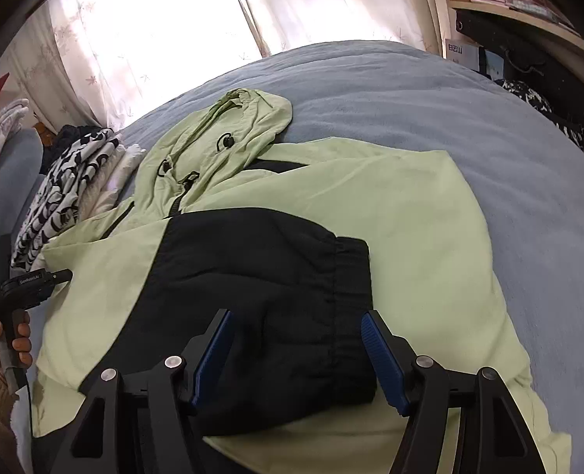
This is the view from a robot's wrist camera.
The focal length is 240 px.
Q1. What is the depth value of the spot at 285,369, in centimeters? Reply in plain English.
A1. Measured from the camera, the spot at 285,369 is 13.5 cm away.

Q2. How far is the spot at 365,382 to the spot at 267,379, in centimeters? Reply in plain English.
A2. Between the spot at 365,382 and the spot at 267,379, the distance is 6.2 cm.

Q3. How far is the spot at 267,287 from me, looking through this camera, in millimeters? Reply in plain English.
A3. The range from the camera to the spot at 267,287 is 172 mm.

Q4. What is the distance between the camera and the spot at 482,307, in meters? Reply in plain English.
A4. The camera sees the spot at 482,307 at a depth of 0.130 m.

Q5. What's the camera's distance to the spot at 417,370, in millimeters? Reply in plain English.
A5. Seen from the camera, the spot at 417,370 lies at a depth of 65 mm.

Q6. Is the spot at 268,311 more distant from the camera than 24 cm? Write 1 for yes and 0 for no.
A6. 0

